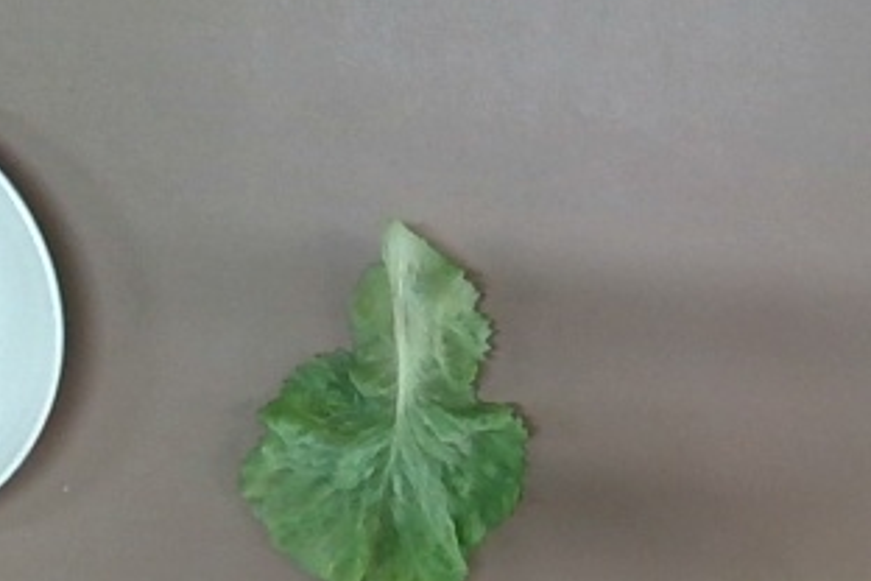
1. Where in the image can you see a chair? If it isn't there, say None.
None
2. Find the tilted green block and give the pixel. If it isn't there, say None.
None
3. Where in the image do you see the lettuce, and how far from the camera (in inches)? If it isn't there, say None.
386,439, 18.3 inches
